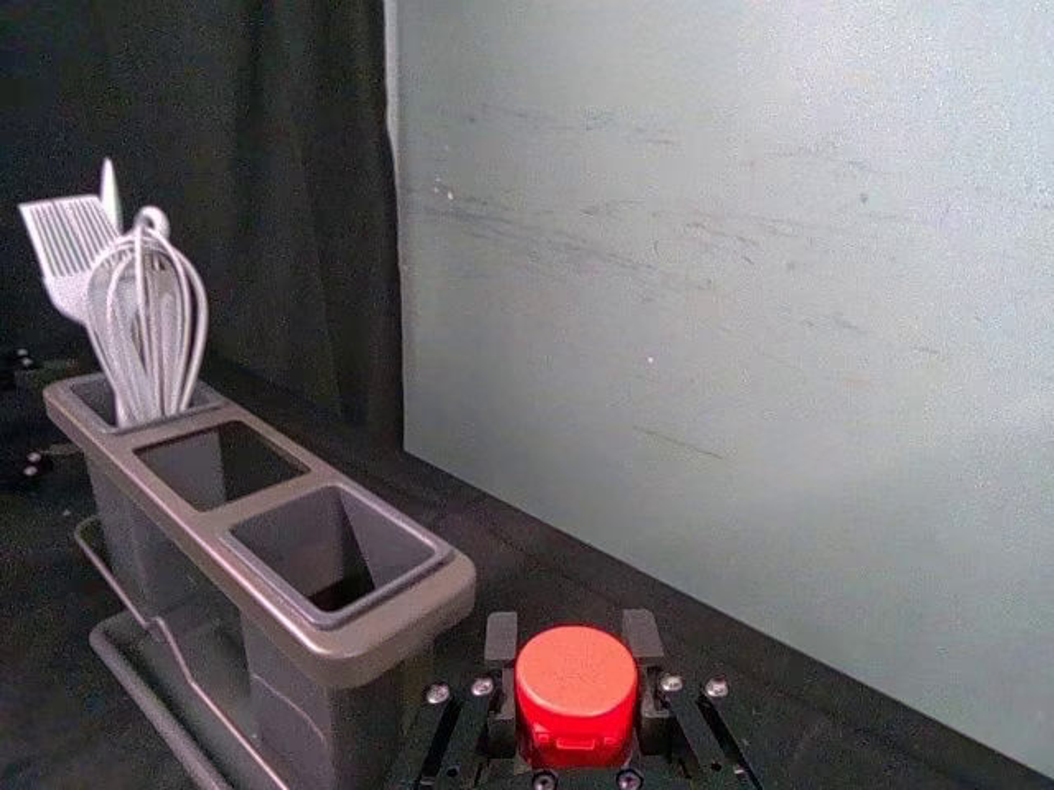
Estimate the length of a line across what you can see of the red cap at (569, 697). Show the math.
True size ≈ 2.3 cm
Opposite edges: (517, 697), (634, 697)
Size in the image = 634 - 517 = 117 px
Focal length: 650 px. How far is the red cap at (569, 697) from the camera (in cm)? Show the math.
Distance from the camera = focal length × true size / size in the image = 650 × 2.3 / 117 = 12.8 cm
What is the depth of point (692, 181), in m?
0.663
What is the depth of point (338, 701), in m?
0.196
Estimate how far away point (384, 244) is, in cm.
90.3
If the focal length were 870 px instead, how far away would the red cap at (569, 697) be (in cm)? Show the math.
Distance from the camera = focal length × true size / size in the image = 870 × 2.3 / 117 = 17.1 cm
